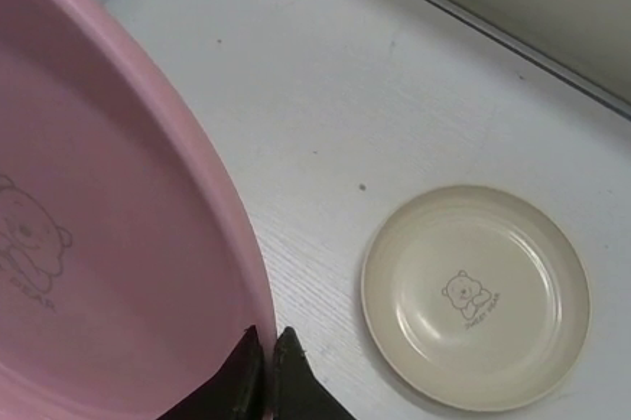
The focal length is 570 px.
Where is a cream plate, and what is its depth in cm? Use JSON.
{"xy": [474, 285], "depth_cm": 50.3}
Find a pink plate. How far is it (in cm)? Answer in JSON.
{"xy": [38, 201], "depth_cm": 17.0}
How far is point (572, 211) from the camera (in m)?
0.528
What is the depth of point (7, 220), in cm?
17.9
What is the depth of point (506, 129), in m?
0.548
